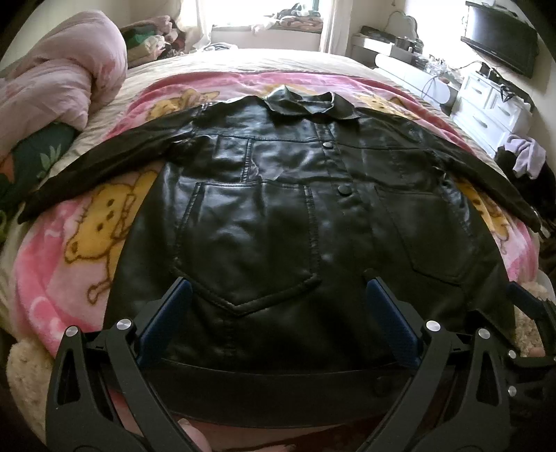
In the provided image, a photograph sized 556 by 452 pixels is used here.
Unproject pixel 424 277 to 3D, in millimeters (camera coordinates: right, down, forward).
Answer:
(143, 55, 169)

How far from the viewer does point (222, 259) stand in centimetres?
17.4

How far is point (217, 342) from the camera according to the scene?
0.435 feet

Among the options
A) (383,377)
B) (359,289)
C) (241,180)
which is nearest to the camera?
(383,377)

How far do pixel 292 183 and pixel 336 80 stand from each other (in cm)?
62.5

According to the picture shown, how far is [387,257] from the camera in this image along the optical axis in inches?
7.29

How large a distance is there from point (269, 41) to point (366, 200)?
2.855 meters

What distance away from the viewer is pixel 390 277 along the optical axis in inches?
6.78

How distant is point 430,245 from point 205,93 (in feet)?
1.999

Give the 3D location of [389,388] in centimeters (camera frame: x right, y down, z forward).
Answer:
(8.5, 12.7, 10.9)

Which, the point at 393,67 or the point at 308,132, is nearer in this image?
the point at 308,132

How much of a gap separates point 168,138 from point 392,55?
235.6 centimetres

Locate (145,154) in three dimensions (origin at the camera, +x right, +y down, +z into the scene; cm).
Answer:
(-19.8, -10.0, 26.5)

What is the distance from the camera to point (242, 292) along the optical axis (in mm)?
158

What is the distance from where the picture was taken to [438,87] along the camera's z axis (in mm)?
1047

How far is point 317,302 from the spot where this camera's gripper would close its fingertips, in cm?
5.0

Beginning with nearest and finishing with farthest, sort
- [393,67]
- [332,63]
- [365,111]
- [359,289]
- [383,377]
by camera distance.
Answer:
1. [383,377]
2. [359,289]
3. [365,111]
4. [332,63]
5. [393,67]

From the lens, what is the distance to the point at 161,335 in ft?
0.235

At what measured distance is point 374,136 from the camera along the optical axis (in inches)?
13.78

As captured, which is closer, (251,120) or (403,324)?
(403,324)

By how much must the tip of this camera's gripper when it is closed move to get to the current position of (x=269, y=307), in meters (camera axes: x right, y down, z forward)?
(-0.006, 0.030, 0.021)

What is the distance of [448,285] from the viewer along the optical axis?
0.532ft

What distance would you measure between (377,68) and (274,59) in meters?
1.583

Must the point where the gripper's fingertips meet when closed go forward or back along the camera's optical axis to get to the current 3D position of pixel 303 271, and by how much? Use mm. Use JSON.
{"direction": "forward", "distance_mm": 43}

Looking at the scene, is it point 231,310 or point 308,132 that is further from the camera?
point 308,132

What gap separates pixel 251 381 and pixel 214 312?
59mm

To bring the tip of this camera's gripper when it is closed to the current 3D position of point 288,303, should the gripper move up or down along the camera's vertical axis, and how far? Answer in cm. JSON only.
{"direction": "down", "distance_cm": 2.8}
